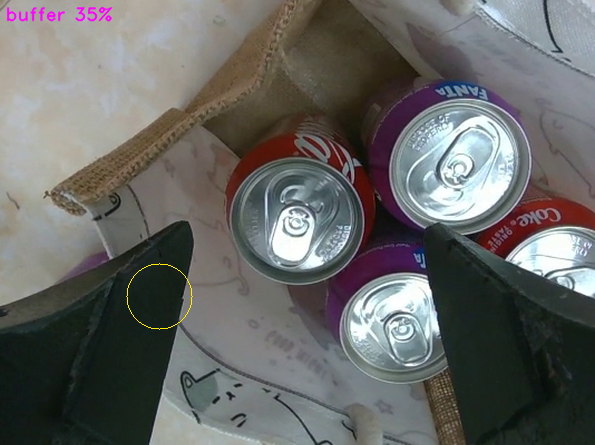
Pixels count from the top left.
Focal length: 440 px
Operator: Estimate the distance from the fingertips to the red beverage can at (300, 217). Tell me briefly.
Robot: My estimate: 2.5 centimetres.
